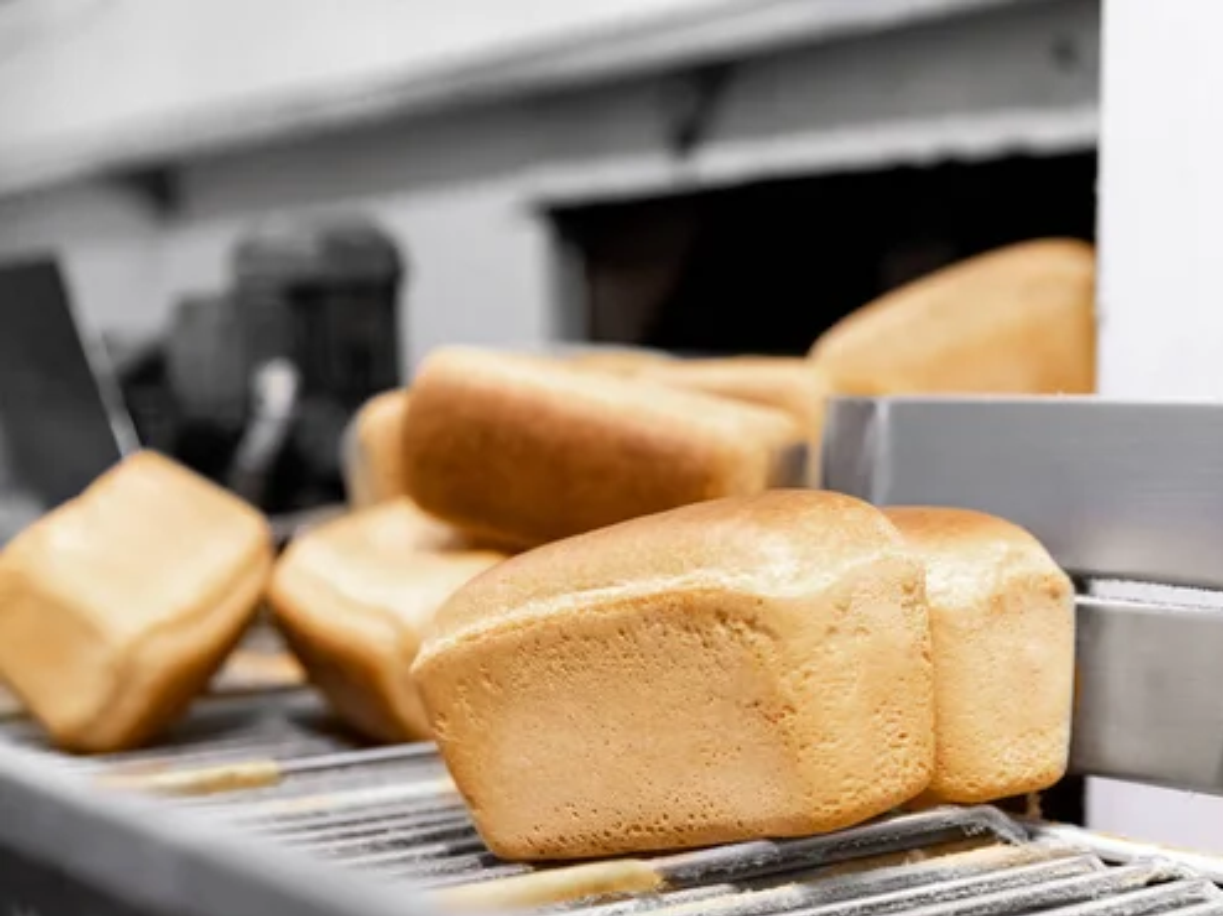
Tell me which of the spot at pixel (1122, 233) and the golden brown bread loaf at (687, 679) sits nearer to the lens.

Of the spot at pixel (1122, 233) and the golden brown bread loaf at (687, 679), the camera is closer to the golden brown bread loaf at (687, 679).

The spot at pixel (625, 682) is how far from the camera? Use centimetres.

Along the camera's viewing axis, the spot at pixel (625, 682) is 103.7 centimeters out.

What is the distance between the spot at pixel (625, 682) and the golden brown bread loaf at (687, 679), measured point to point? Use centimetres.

The straight-line distance between the spot at pixel (625, 682) and the golden brown bread loaf at (687, 679) is 3.2 centimeters.

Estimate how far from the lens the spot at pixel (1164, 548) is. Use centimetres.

Looking through the camera, the spot at pixel (1164, 548) is about 107.3 centimeters away.

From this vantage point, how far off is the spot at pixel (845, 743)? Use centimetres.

In camera coordinates, the spot at pixel (845, 743) has a depth of 100.7 centimeters.

